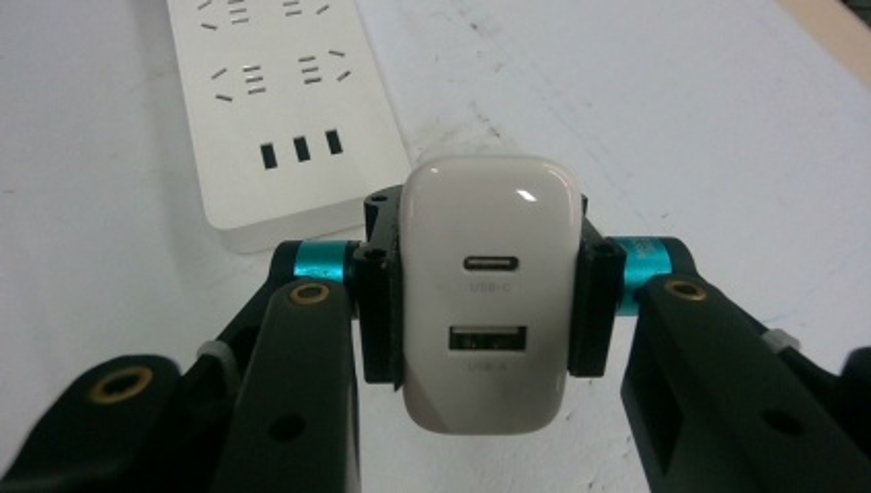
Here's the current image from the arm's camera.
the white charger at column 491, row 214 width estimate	3.3cm
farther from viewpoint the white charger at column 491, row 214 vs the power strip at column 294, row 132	The power strip
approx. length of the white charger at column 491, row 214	5.8cm
